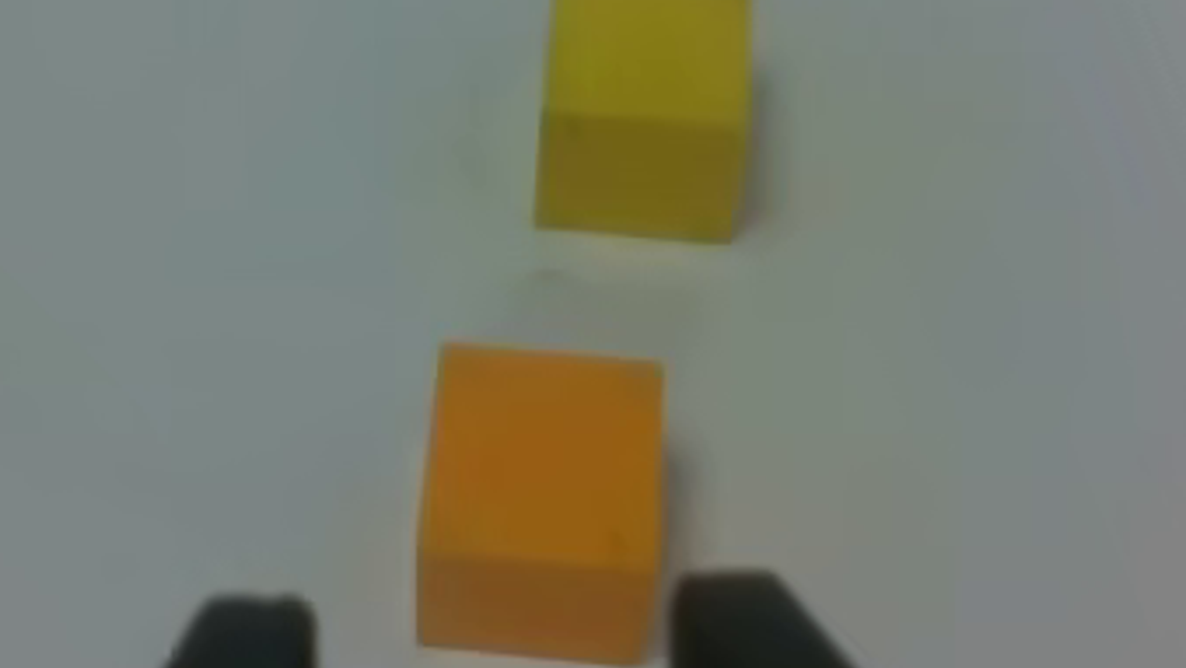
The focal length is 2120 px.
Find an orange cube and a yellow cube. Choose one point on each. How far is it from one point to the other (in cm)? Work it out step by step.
Orange cube: at (540, 498), depth ≈ 36.4 cm
Yellow cube: at (648, 99), depth ≈ 41.4 cm
Gap in the image plane ≈ 7.4 cm
Depth gap = 41.4 - 36.4 = 5.0 cm
Straight-line distance = √(gap in the image plane² + depth gap²) = √(7.4² + 5.0²) = 8.9 cm
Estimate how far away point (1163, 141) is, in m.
0.456
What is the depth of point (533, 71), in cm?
47.0
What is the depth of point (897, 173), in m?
0.451
